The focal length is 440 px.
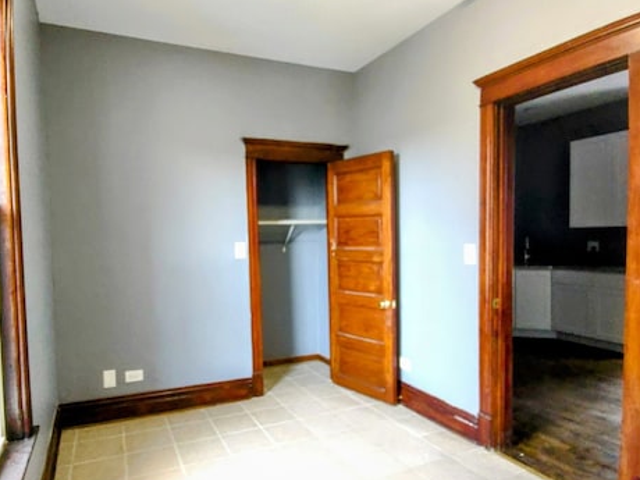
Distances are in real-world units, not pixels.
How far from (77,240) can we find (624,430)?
133 inches

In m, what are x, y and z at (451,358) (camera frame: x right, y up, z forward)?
(0.90, -0.82, 3.04)

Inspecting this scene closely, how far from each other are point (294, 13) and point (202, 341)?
2.49 metres

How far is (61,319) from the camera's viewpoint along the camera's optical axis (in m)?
2.99

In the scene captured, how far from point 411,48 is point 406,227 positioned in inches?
52.9

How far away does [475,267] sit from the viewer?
2.84m

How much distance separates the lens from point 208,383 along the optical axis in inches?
135

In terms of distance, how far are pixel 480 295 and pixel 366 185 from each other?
4.27 ft

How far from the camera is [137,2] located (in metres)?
2.72

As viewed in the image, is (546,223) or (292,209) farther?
(546,223)

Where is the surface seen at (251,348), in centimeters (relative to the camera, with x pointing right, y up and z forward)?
(-58, -91, 360)

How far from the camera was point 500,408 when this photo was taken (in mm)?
2714

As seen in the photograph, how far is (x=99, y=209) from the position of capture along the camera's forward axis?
3.11m

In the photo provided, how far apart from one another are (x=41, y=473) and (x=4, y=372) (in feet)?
2.49

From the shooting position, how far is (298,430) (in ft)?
9.76

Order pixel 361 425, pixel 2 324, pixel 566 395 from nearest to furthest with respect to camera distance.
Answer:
pixel 2 324 < pixel 361 425 < pixel 566 395

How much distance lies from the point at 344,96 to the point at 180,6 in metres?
1.70

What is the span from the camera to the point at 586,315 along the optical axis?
16.5 ft

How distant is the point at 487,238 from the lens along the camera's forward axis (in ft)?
8.92

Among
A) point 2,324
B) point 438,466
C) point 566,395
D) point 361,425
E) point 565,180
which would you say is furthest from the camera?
point 565,180

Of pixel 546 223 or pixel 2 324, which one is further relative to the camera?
pixel 546 223

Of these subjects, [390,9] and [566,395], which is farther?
[566,395]

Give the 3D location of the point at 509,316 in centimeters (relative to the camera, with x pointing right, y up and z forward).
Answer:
(116, -47, 274)
